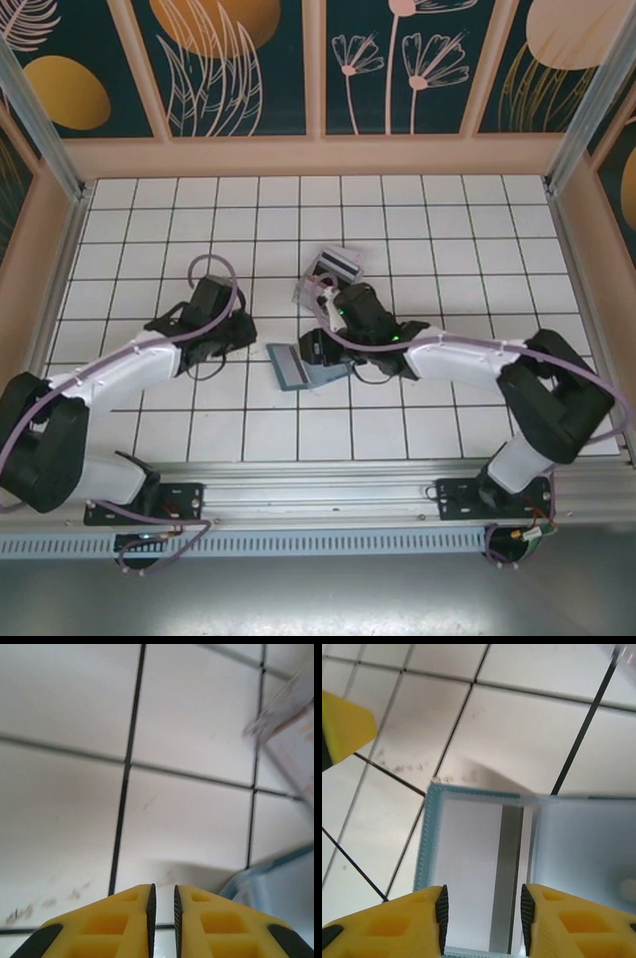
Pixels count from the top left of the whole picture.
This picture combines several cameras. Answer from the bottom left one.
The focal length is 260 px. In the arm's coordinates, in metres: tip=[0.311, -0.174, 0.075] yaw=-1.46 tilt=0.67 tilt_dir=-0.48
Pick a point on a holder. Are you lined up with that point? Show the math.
Holder: at (294, 889)
Where the gripper would land, going straight down: (118, 867)
Gap right in the image ≈ 0.139 m
Gap up in the image ≈ -0.026 m
Image right, in the arm's axes = (cos(yaw), sin(yaw)) = (cos(-1.46), sin(-1.46)) = (0.111, -0.994)
Image up, in the arm's axes = (-sin(yaw), cos(yaw)) = (0.994, 0.111)
Move = gap right × image right + gap up × image up = 0.139 × (0.111, -0.994) + (-0.026) × (0.994, 0.111) = (-0.010, -0.141) m
New position = tip + move = (0.311, -0.174) + (-0.010, -0.141) = (0.301, -0.315) m
Length of the move = √((-0.010)² + (-0.141)²) = 0.141 m
Lined up (within 0.02 m)? 0.141 ≥ 0.02, so no
